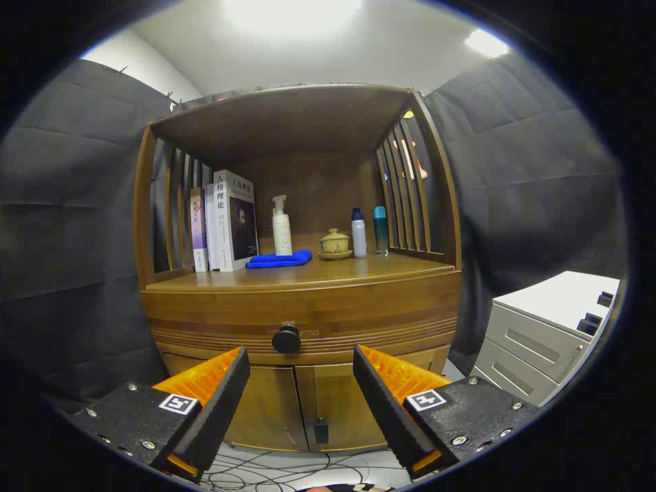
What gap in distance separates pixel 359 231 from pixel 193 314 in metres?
0.397

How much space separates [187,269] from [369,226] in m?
0.495

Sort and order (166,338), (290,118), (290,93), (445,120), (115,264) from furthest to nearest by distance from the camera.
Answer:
(445,120) > (115,264) > (290,118) > (290,93) > (166,338)

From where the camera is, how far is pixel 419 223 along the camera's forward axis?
466mm

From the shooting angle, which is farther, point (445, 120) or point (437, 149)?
point (445, 120)

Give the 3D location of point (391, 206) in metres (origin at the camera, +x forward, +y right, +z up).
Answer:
(0.594, 0.178, 0.124)

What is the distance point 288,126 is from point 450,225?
41.6 centimetres

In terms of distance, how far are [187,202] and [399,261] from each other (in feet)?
1.652

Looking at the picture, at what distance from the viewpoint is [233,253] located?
0.462m

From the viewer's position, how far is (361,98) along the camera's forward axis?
1.130ft

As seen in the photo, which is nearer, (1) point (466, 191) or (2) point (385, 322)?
(2) point (385, 322)

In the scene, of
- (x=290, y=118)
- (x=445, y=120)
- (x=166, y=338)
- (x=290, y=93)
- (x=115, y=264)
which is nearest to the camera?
(x=166, y=338)

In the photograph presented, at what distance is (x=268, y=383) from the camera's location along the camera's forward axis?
0.852ft

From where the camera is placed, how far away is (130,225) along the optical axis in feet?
2.287

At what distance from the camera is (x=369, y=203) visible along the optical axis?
637mm

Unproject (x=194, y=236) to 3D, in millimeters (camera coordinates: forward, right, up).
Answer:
(459, -311, 28)

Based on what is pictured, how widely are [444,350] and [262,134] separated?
2.043 feet

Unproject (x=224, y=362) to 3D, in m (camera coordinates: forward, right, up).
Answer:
(0.111, -0.062, -0.084)

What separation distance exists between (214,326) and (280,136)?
1.653 feet

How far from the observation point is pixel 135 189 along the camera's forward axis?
0.279 m

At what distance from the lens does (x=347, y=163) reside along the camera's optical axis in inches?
25.00

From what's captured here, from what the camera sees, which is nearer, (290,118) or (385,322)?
(385,322)

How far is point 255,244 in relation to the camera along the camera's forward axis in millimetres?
592
